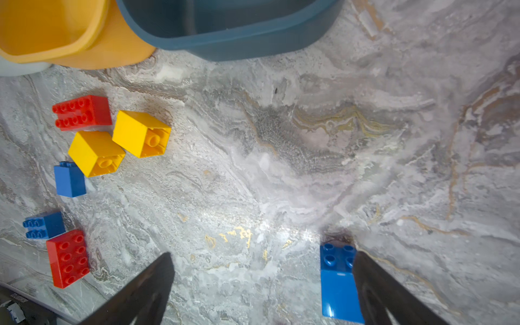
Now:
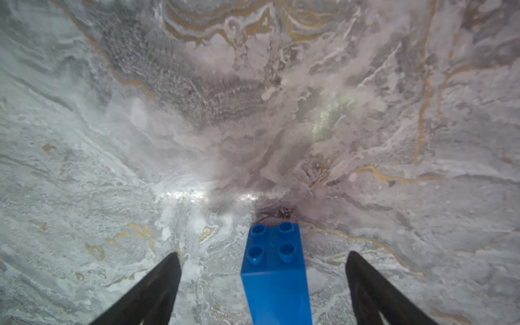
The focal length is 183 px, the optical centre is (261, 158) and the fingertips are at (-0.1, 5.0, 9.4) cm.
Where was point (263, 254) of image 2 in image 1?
[335, 260]
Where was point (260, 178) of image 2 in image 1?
[332, 212]
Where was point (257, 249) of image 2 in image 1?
[331, 257]
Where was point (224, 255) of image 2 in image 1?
[297, 262]
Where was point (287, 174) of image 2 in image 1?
[352, 212]
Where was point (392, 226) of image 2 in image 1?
[430, 265]
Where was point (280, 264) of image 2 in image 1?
[347, 269]
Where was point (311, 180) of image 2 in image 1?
[369, 219]
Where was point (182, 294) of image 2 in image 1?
[259, 288]
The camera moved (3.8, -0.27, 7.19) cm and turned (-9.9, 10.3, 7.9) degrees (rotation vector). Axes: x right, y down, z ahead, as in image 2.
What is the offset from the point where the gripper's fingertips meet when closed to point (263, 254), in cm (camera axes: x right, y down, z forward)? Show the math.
Same point in image 1: (335, 260)
Lens distortion: small, but non-square pixels can throw off triangulation
Depth ≈ 9.2 cm
Right of the camera ≈ 0.1 cm
Down from the camera ≈ 4.6 cm
From the fingertips = (right, down, depth) - fingertips = (0.1, 4.6, 9.2) - (-0.1, 5.0, 9.4) = (0.2, -0.4, -0.2) cm
Between the fingers? yes
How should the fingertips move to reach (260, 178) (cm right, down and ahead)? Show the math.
Same point in image 1: (332, 212)
Lens distortion: small
Corrected for the turn = (332, 212) rotated by (9.9, -10.3, -7.9) degrees = (299, 170)
Disparity in x = 299 - 260 = 39 px
Pixels from centre = 299 - 261 = 38 px
Depth = (focal length * move right - pixels from centre * move ahead) / disparity = (183 * 3.8 - 38 * 7.19) / 39 = (695.4 - 273.22) / 39 = 422.18 / 39 = 10.8 cm
Right of the camera = (x - centre x) * depth / focal length = (260 - 261) * 10.8 / 183 = -0.1 cm
Down from the camera = (y - centre y) * depth / focal length = (178 - 158) * 10.8 / 183 = 1.2 cm
From the fingertips = (right, down, depth) - fingertips = (-0.1, 1.2, 10.8) - (-0.1, 5.0, 9.4) = (0.0, -3.8, 1.4) cm
Between the fingers? no
